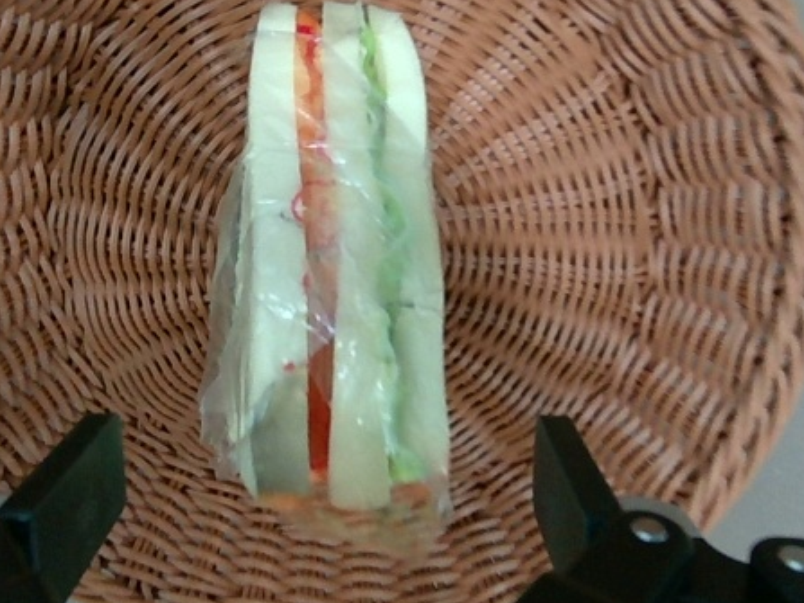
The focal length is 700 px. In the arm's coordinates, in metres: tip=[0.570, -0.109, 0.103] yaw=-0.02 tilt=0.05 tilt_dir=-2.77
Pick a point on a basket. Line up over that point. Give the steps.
Basket: at (24, 121)
Going straight down, the gripper lands at: (334, 425)
Offset right in the image ≈ -0.114 m
Offset up in the image ≈ 0.067 m
Image right, in the arm's axes = (cos(yaw), sin(yaw)) = (cos(-0.02), sin(-0.02)) = (1.000, -0.020)
Image up, in the arm's axes = (-sin(yaw), cos(yaw)) = (0.020, 1.000)
Move = offset right · image right + offset up · image up = -0.114 · (1.000, -0.020) + 0.067 · (0.020, 1.000) = (-0.113, 0.069) m
Target = tip + move = (0.570, -0.109) + (-0.113, 0.069) = (0.457, -0.040) m
Distance to move = √((-0.113)² + 0.069²) = 0.132 m
Already lined up (within 0.02 m)? 0.132 ≥ 0.02, so no
